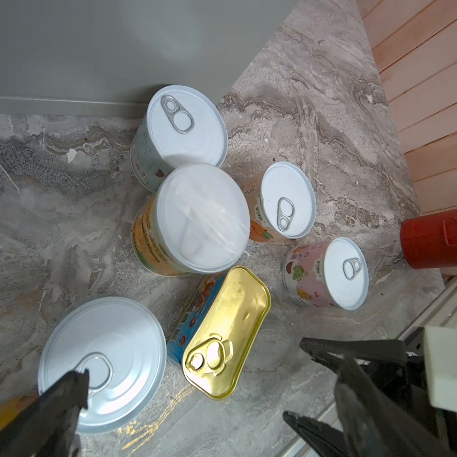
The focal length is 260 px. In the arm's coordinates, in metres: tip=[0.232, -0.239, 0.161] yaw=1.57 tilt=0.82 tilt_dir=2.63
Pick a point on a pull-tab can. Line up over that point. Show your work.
Pull-tab can: at (107, 357)
Going straight down, the gripper lands at: (142, 346)
Error right in the picture: about -0.021 m
Error up in the picture: about -0.005 m
Picture right, in the arm's axes = (cos(yaw), sin(yaw)) = (cos(1.57), sin(1.57)) = (0.001, 1.000)
Picture up, in the arm's axes = (-sin(yaw), cos(yaw)) = (-1.000, 0.001)
Move = error right * picture right + error up * picture up = -0.021 * (0.001, 1.000) + (-0.005) * (-1.000, 0.001) = (0.005, -0.021) m
Goal = tip + move = (0.232, -0.239) + (0.005, -0.021) = (0.237, -0.260) m
Length of the move = sqrt(0.005^2 + (-0.021)^2) = 0.022 m
Lined up before moving (within 0.02 m)? 0.022 >= 0.02, so no
